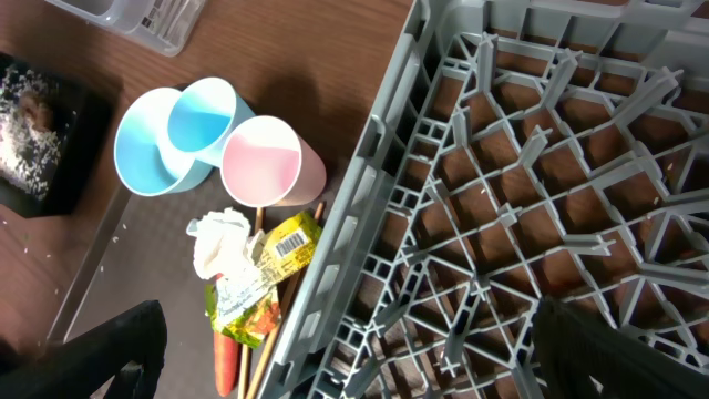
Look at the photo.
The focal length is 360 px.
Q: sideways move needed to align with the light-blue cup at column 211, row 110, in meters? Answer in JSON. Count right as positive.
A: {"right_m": -0.138}
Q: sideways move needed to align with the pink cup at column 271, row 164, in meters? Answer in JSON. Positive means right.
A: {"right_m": -0.075}
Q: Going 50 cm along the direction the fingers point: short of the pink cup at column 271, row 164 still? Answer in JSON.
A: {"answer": false}
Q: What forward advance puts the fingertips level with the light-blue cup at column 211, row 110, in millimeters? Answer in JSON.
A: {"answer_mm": 280}
